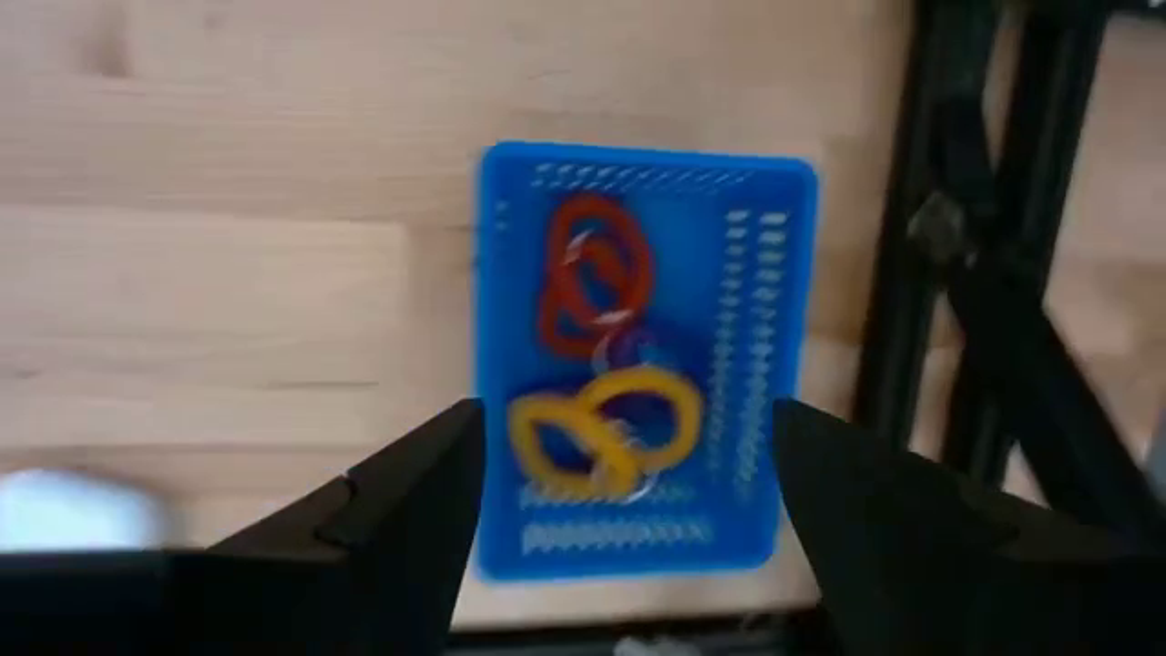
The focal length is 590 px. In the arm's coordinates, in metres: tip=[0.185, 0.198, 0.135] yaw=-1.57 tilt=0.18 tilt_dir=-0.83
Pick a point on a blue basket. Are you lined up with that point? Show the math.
Blue basket: pixel (642, 356)
Where the gripper would land: (561, 291)
Offset right in the image ≈ 0.033 m
Offset up in the image ≈ -0.027 m
Image right, in the arm's axes = (cos(yaw), sin(yaw)) = (cos(-1.57), sin(-1.57)) = (0.001, -1.000)
Image up, in the arm's axes = (-sin(yaw), cos(yaw)) = (1.000, 0.001)
Move = offset right × image right + offset up × image up = 0.033 × (0.001, -1.000) + (-0.027) × (1.000, 0.001) = (-0.027, -0.033) m
Goal = tip + move = (0.185, 0.198) + (-0.027, -0.033) = (0.158, 0.165) m
Distance to move = √((-0.027)² + (-0.033)²) = 0.043 m
Lined up (within 0.02 m)? 0.043 ≥ 0.02, so no
